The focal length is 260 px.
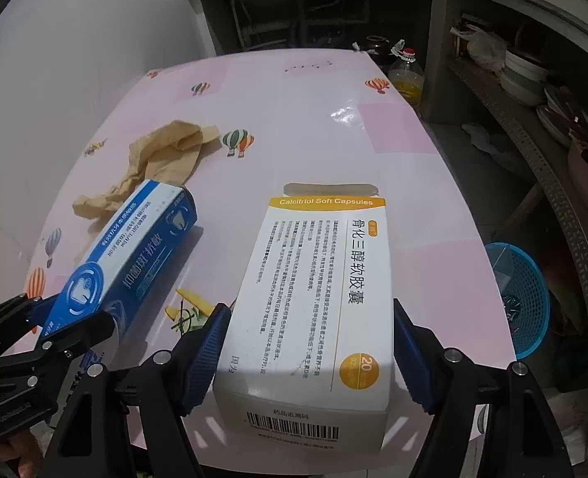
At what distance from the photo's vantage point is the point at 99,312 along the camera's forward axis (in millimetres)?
112

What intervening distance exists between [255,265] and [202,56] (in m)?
1.195

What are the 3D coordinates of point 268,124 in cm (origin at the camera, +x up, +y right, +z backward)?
(13.1, -3.0, -27.0)

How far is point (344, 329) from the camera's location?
0.304 ft

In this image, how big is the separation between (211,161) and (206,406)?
225 millimetres

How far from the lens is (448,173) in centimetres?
20.2

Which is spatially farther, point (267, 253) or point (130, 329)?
point (130, 329)

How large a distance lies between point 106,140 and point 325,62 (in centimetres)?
40.4

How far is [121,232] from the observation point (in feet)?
0.481

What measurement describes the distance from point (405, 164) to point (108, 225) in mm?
254

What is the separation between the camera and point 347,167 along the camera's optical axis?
21.8 cm

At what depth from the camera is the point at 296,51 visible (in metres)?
0.401

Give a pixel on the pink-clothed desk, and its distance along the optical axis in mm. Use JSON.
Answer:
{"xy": [321, 105], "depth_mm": 278}

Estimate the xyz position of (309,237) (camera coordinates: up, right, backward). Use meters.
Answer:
(0.001, 0.008, -0.129)

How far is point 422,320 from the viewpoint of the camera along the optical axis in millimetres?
144

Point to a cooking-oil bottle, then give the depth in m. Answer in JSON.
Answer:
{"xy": [408, 78], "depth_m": 0.751}

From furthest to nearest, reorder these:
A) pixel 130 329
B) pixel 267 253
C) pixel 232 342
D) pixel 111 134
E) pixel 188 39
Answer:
pixel 188 39
pixel 111 134
pixel 130 329
pixel 267 253
pixel 232 342

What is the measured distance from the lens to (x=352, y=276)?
108mm

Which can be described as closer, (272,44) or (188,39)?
(188,39)
